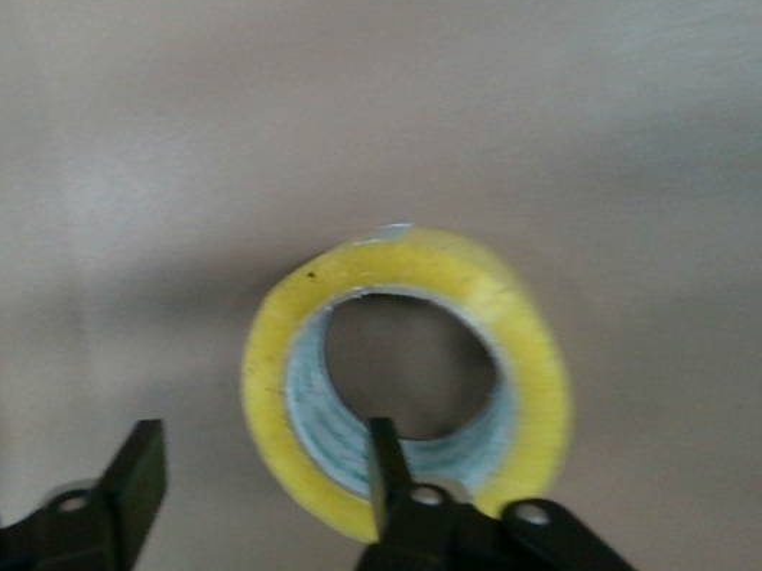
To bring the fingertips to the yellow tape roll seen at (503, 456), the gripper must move 7.8 cm right, 1.5 cm down and 1.8 cm forward.
